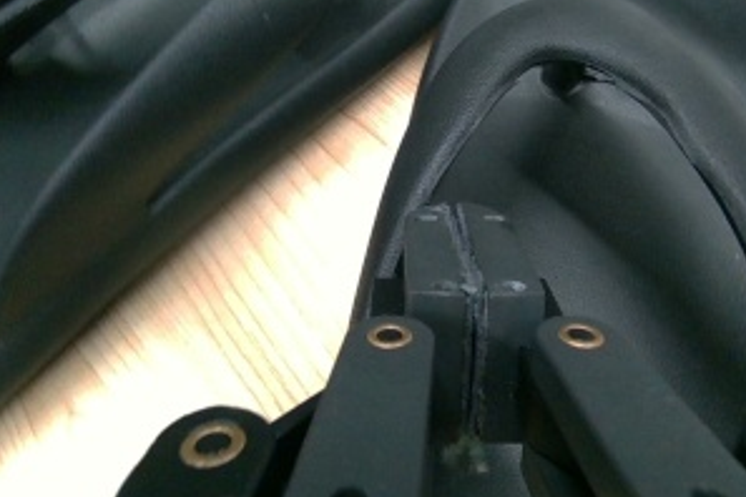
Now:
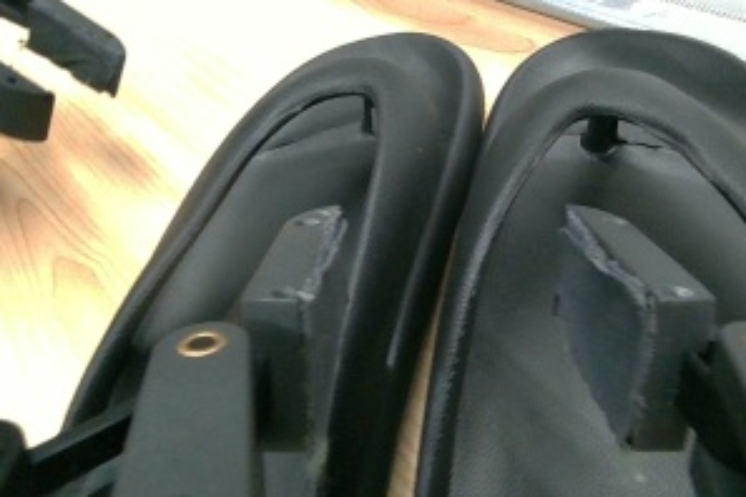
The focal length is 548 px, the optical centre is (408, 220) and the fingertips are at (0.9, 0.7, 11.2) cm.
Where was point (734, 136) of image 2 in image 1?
[719, 88]
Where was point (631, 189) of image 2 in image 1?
[594, 137]
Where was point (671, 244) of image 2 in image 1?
[633, 206]
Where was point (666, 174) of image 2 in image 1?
[636, 121]
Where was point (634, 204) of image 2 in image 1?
[596, 155]
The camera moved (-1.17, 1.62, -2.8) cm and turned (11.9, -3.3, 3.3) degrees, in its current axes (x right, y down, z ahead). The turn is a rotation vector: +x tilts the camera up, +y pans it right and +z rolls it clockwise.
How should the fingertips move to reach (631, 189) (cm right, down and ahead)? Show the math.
Match in image 1: (594, 137)
Lens distortion: small
With the camera's turn undone = (594, 137) rotated by (-11.9, 3.3, -3.3) degrees = (626, 239)
Parallax in y = 239 - 189 = 50 px
Pixels from centre = 239 - 220 = 19 px
Depth = (focal length * move down - pixels from centre * move ahead) / parallax = (548 * 1.62 - 19 * (-2.8)) / 50 = (887.76 - (-53.2)) / 50 = 940.96 / 50 = 18.8 cm
Right of the camera = (x - centre x) * depth / focal length = (631 - 408) * 18.8 / 548 = 7.7 cm
Down from the camera = (y - centre y) * depth / focal length = (189 - 220) * 18.8 / 548 = -1.1 cm
Offset = (right, down, depth) - fingertips = (7.7, -1.1, 18.8) - (0.9, 0.7, 11.2) = (6.8, -1.8, 7.6) cm
Between the fingers? no
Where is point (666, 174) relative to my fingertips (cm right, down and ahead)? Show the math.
Match in image 1: (636, 121)
Lens distortion: small
With the camera's turn undone = (636, 121) rotated by (-11.9, 3.3, -3.3) degrees = (667, 221)
Parallax in y = 221 - 174 = 47 px
Pixels from centre = 221 - 220 = 1 px
Depth = (focal length * move down - pixels from centre * move ahead) / parallax = (548 * 1.62 - 1 * (-2.8)) / 47 = (887.76 - (-2.8)) / 47 = 890.56 / 47 = 18.9 cm
Right of the camera = (x - centre x) * depth / focal length = (666 - 408) * 18.9 / 548 = 8.9 cm
Down from the camera = (y - centre y) * depth / focal length = (174 - 220) * 18.9 / 548 = -1.6 cm
Offset = (right, down, depth) - fingertips = (8.9, -1.6, 18.9) - (0.9, 0.7, 11.2) = (8.0, -2.3, 7.7) cm
Between the fingers? no
